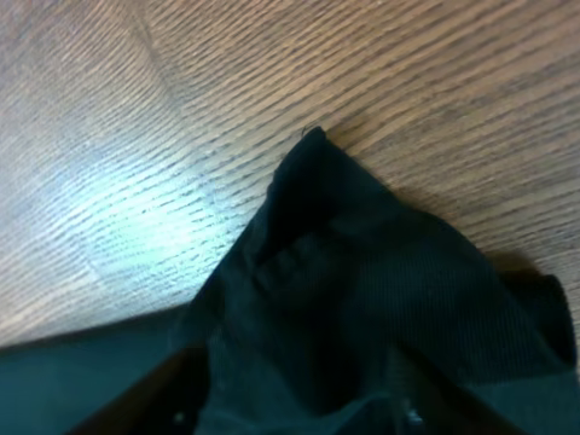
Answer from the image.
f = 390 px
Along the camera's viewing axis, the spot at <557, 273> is 10.8 centimetres out.
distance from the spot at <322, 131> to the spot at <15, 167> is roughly 14.9 centimetres
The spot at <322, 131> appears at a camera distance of 12.4 centimetres.
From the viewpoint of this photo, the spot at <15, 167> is 18.2 centimetres away.
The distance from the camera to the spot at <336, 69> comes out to 11.9 centimetres.
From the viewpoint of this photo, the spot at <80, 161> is 16.6 centimetres away.
